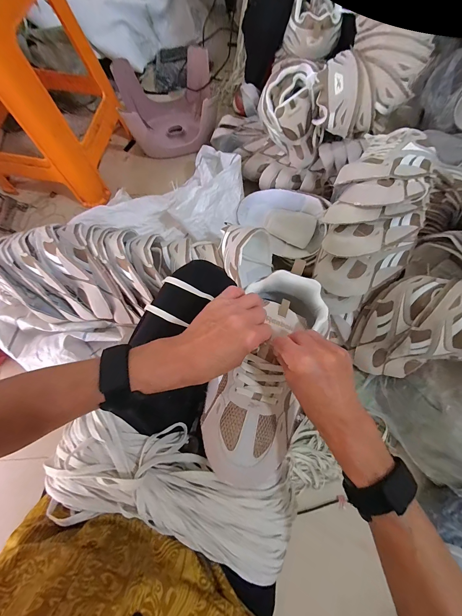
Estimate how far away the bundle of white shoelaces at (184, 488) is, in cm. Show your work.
Edges: (44, 463), (289, 538)
Physical size ≈ 29.6 cm
Size in the image = sqrt((289 - 44)^2 + (538 - 463)^2) = 256 px
Focal length ≈ 260 px
Distance = focal length * physical size / size in the image = 260 * 29.6 / 256 = 30.1 cm
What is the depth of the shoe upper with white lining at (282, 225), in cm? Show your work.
Edges: (238, 224), (323, 225)
Physical size ≈ 23.7 cm
Size in the image = sqrt((323 - 238)^2 + (225 - 224)^2) = 85 px
Distance = focal length * physical size / size in the image = 260 * 23.7 / 85 = 72.5 cm
